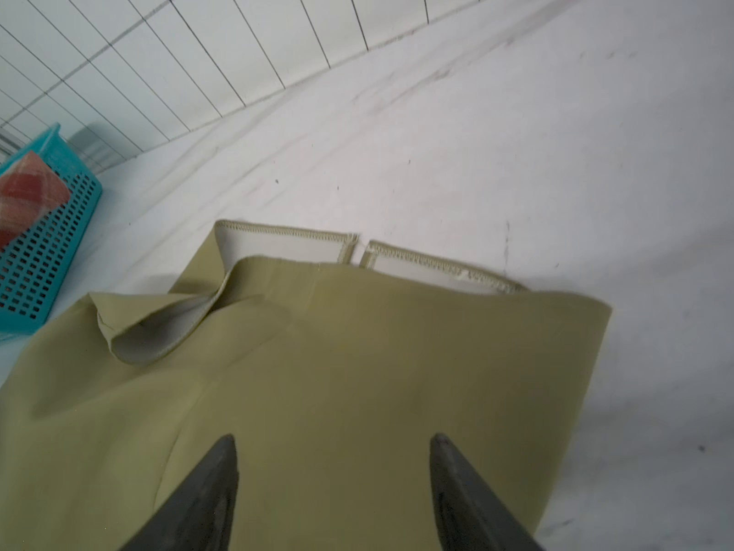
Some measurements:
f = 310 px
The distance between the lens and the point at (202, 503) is 6.6 centimetres.
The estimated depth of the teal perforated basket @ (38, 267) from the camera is 40.1 centimetres.
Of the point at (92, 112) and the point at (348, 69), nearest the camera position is the point at (348, 69).
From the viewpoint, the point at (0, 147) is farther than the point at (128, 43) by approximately 13.2 centimetres.
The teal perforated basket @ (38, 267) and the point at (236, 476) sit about 55.0 centimetres from each other.
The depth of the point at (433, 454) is 9.2 centimetres.
